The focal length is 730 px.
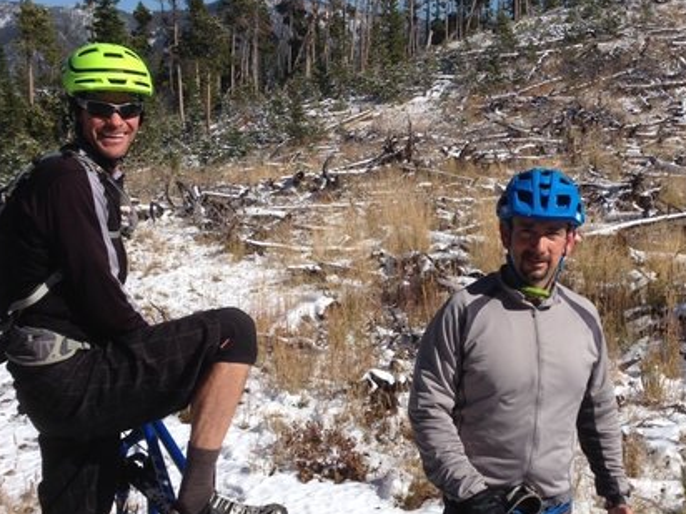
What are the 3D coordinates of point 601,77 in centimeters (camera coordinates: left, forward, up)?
(-846, 2366, 584)

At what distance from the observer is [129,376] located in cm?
239

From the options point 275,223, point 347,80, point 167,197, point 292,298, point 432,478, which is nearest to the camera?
point 432,478

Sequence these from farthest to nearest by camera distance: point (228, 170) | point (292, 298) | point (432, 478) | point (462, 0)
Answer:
1. point (462, 0)
2. point (228, 170)
3. point (292, 298)
4. point (432, 478)

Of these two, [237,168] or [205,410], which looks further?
[237,168]

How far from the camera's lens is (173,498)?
2655mm

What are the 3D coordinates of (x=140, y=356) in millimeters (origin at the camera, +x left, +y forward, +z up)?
(659, 2398, -330)

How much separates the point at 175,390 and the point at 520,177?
55.1 inches

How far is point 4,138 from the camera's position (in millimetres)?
36230

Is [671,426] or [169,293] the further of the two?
[169,293]

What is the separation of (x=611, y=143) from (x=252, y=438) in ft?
43.2

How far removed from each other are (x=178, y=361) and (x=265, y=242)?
29.9ft

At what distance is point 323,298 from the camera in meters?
8.70

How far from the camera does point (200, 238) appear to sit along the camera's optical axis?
12.5m

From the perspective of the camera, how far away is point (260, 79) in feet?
226

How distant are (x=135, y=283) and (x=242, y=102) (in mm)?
37389

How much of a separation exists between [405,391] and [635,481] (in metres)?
2.03

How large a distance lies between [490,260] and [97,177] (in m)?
7.07

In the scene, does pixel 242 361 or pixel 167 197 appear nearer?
pixel 242 361

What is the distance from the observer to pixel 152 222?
45.8ft

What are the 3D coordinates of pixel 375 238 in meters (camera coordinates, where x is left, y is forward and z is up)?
(-0.49, 10.75, 0.26)

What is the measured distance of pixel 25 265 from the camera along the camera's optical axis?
239cm

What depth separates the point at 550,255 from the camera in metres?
2.47
